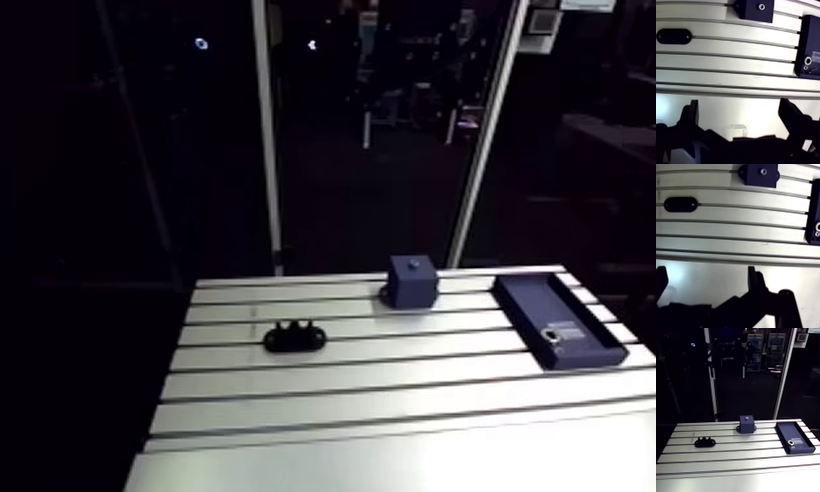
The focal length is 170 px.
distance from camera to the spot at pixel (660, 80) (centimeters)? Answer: 49cm
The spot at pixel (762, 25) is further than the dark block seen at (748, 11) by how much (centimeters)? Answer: 9cm
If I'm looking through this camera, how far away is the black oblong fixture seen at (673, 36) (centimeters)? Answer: 43cm
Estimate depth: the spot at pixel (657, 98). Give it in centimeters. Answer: 50cm
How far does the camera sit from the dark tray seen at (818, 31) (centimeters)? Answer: 51cm
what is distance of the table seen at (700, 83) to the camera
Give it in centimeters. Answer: 51cm
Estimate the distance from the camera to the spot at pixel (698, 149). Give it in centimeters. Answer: 10cm
